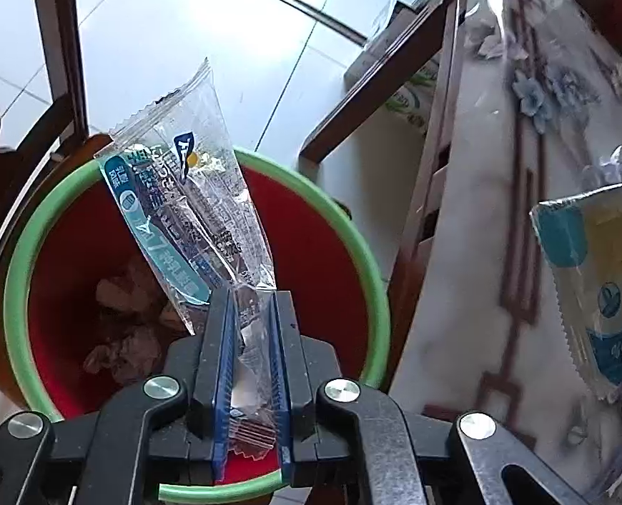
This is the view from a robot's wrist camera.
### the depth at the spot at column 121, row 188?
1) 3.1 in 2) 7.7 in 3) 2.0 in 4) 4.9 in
4)

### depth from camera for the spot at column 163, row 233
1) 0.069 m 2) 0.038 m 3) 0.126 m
3)

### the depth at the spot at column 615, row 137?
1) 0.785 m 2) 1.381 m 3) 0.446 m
3)

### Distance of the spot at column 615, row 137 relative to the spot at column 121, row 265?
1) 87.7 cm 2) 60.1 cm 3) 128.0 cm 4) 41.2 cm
2)

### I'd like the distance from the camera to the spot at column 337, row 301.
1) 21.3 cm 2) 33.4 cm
2)

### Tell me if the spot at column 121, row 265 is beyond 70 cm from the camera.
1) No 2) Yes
1)

